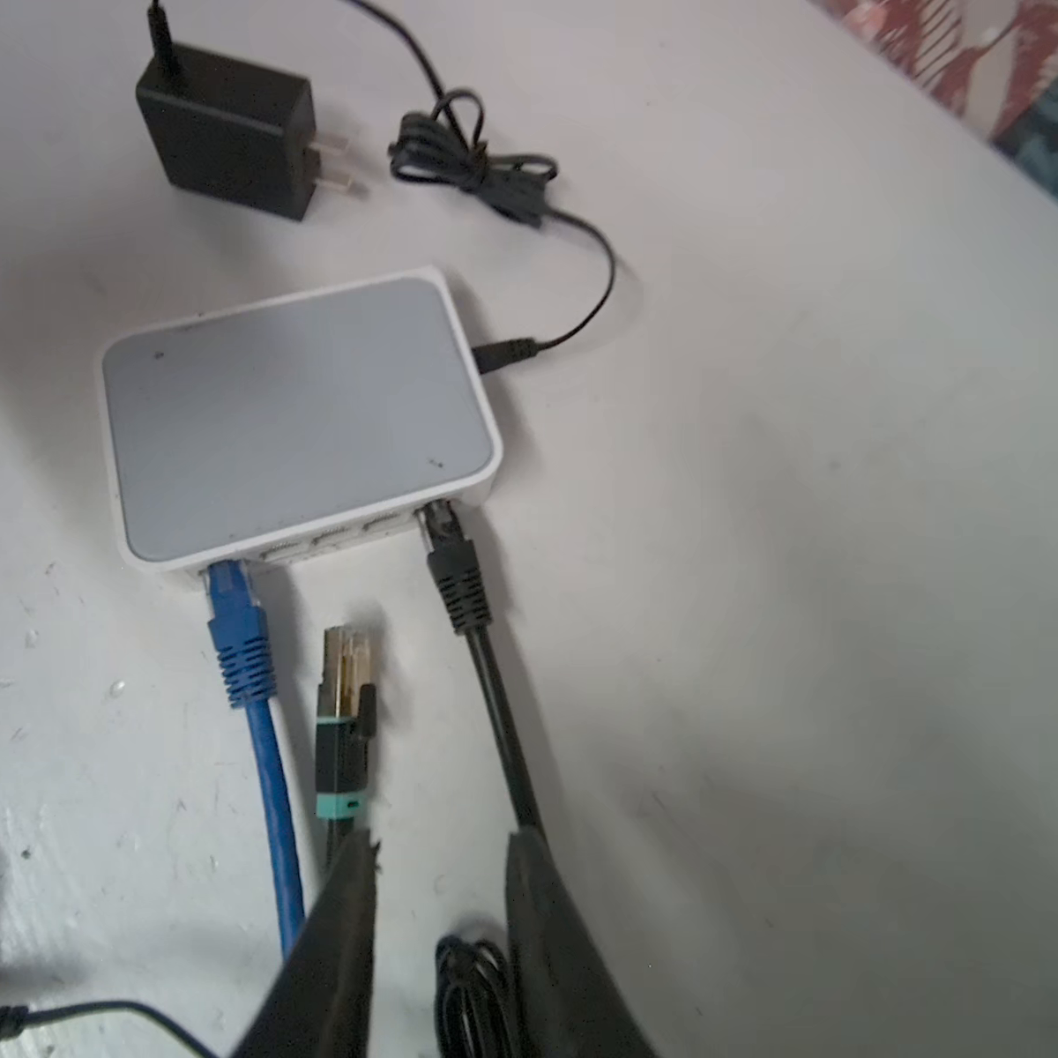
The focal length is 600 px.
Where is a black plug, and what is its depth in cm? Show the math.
Pixel: (231, 119)
Edge pixels: (185, 189), (251, 64)
Apparent size = sqrt((251 - 185)^2 + (189 - 64)^2) = 141 px
True size: about 4.5 cm
Distance from the camera = focal length * true size / apparent size = 600 * 4.5 / 141 = 19.1 cm
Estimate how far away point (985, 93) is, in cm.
28.0
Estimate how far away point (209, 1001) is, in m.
0.14
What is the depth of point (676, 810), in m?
0.16
